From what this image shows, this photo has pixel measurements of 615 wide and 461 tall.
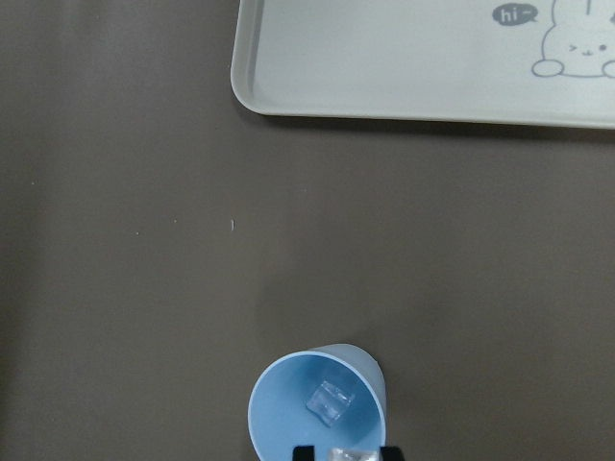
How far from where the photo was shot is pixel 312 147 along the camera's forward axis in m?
0.339

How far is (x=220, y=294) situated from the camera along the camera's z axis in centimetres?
35.2

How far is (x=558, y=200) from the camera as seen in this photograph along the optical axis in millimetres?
287

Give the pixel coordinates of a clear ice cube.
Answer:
(348, 453)

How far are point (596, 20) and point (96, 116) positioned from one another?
1.300 feet

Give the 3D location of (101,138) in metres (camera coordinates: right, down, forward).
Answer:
(-0.185, -0.081, 0.397)

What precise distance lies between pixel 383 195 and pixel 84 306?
276mm

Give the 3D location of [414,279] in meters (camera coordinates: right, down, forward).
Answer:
(0.074, 0.035, 0.310)

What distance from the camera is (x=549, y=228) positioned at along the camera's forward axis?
0.944ft

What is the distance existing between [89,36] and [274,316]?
1.016ft

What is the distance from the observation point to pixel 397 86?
0.321 meters

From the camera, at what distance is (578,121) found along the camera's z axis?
0.916 ft

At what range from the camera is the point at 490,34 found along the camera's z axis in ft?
1.002

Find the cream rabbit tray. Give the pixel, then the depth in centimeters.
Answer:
[307,85], 34.2 centimeters

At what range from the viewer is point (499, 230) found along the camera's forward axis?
0.296 meters

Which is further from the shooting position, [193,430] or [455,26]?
[193,430]

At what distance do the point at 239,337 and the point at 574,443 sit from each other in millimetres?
235

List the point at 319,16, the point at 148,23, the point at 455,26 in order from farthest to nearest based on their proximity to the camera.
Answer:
the point at 148,23 > the point at 319,16 > the point at 455,26
